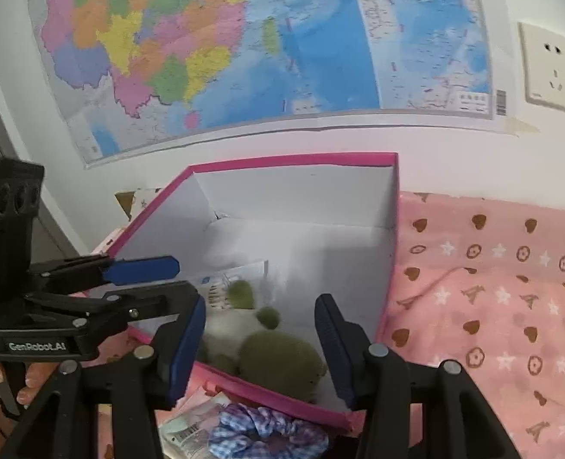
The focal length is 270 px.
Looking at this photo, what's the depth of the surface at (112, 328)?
approximately 12.0 cm

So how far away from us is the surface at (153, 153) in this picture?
approximately 44.4 cm

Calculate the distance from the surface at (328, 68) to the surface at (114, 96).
approximately 40.1 cm

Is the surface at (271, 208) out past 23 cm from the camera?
yep

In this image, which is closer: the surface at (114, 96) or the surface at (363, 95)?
the surface at (363, 95)

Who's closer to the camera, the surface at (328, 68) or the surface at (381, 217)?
the surface at (328, 68)

